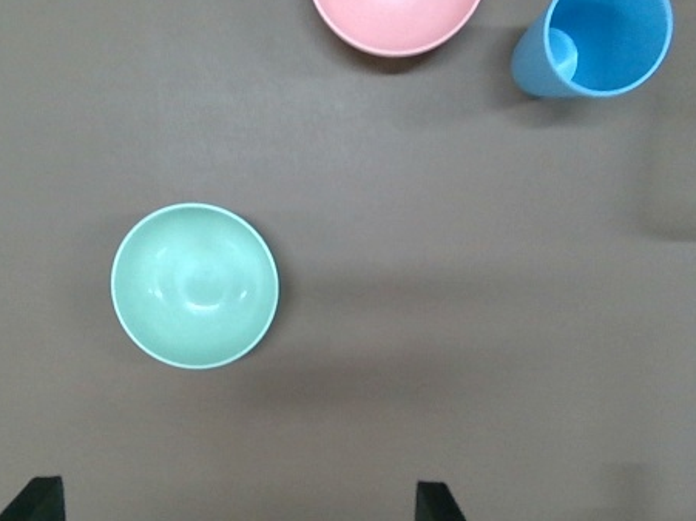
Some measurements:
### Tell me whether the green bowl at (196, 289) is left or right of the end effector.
Left.

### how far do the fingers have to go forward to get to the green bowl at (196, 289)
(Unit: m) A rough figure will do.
Approx. 0.36 m.

